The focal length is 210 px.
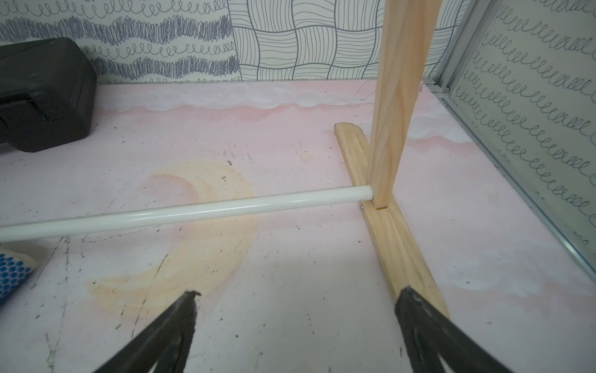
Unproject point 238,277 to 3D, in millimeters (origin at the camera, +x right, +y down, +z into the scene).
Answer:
(-45, 70, 166)

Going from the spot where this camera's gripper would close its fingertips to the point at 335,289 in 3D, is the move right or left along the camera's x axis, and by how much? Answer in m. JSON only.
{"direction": "right", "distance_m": 0.030}

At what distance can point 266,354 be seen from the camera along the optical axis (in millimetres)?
136

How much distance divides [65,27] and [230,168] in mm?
372

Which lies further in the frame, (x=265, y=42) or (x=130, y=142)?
(x=265, y=42)

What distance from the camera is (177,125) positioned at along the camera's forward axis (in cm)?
28.8

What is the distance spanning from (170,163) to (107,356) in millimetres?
167

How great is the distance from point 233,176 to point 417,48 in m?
0.192

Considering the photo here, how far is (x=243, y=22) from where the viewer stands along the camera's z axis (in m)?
0.336

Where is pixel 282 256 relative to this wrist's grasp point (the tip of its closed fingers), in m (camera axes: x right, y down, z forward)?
(-0.011, 0.008, 0.080)

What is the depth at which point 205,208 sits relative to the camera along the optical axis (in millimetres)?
182

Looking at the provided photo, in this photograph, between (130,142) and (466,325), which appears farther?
(130,142)

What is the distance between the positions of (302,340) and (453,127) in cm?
30.7

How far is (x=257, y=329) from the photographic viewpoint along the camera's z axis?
0.144 metres

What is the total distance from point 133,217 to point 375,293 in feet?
0.670

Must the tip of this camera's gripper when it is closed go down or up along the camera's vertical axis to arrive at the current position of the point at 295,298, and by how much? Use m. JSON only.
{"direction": "down", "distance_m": 0.030}

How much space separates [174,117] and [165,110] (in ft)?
0.088

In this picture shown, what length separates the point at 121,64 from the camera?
37.3cm

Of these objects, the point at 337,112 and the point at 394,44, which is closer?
the point at 394,44

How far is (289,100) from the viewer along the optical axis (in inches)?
12.91

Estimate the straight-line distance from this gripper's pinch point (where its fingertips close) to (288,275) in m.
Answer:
0.074

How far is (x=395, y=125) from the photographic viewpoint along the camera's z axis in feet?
0.408

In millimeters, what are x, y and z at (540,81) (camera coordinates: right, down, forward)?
(312, -119, 264)

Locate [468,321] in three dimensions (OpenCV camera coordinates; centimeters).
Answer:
(12.2, 9.2, 14.7)

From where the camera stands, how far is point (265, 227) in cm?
19.3

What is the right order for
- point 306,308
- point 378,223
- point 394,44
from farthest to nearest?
point 378,223
point 306,308
point 394,44

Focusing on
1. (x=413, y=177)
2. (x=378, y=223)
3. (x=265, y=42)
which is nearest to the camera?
(x=378, y=223)
